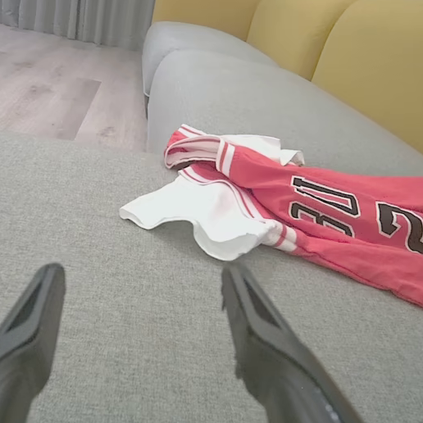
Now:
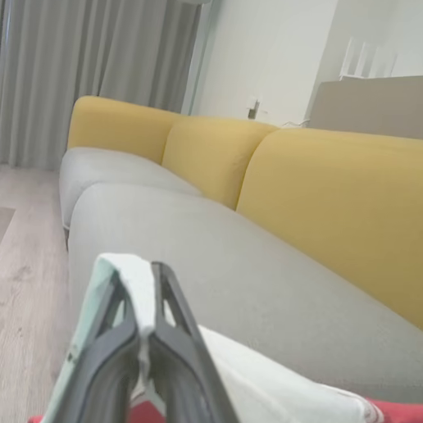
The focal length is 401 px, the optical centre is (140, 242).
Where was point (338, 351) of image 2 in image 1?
[347, 157]
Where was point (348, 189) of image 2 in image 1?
[413, 51]
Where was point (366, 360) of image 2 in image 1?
[368, 166]
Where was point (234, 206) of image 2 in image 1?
[310, 77]
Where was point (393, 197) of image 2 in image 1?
out of view
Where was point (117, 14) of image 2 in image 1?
out of view
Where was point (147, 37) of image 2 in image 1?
out of view
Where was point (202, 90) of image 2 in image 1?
out of view
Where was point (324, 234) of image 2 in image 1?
[383, 96]
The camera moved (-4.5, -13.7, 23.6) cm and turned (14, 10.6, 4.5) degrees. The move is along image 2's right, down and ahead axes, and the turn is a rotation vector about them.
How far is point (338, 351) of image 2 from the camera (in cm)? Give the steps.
In image 1: (347, 157)
Lens distortion: small
With the camera's turn undone = (347, 157) rotated by (-14, -10.6, -4.5) degrees = (254, 247)
Shift in y = 247 - 351 = -104 px
Pixels from centre = 247 - 242 = 5 px
Depth = (focal length × move down - pixels from centre × move ahead) / shift = (401 × (-13.7) - 5 × 23.6) / (-104) = (-5493.7 - 118) / (-104) = -5611.7 / (-104) = 54.0 cm
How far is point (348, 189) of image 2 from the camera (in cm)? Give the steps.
In image 1: (413, 51)
Lens distortion: too large to triangulate
Depth ≈ 97.8 cm
